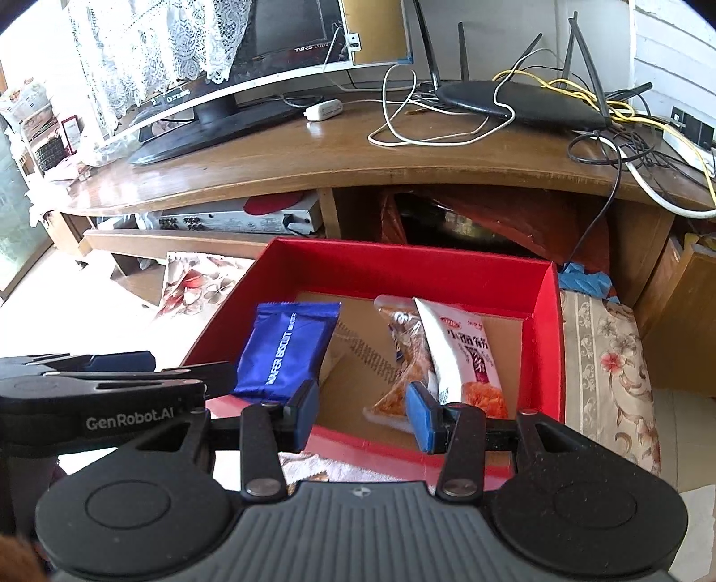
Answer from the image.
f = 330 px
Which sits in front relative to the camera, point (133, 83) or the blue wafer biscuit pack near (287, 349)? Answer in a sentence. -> I'd say the blue wafer biscuit pack near (287, 349).
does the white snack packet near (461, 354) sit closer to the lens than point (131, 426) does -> no
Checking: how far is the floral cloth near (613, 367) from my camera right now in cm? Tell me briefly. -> Estimated at 23.7 centimetres.
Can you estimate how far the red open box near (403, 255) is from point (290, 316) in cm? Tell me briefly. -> 11.5 centimetres
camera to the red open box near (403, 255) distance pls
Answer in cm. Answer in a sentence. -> It's 30.1 centimetres away.
